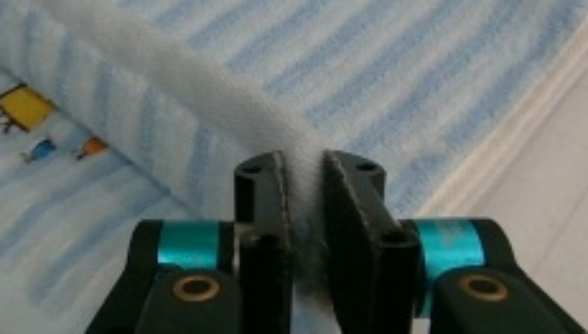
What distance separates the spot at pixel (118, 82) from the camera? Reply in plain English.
0.158 m or so.

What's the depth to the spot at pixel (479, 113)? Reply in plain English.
Estimated at 0.182 m.

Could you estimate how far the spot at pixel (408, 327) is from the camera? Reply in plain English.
0.079 m or so.

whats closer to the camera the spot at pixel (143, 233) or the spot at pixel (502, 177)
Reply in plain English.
The spot at pixel (143, 233), I think.

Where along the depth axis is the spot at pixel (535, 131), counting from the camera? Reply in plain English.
Maybe 0.178 m.

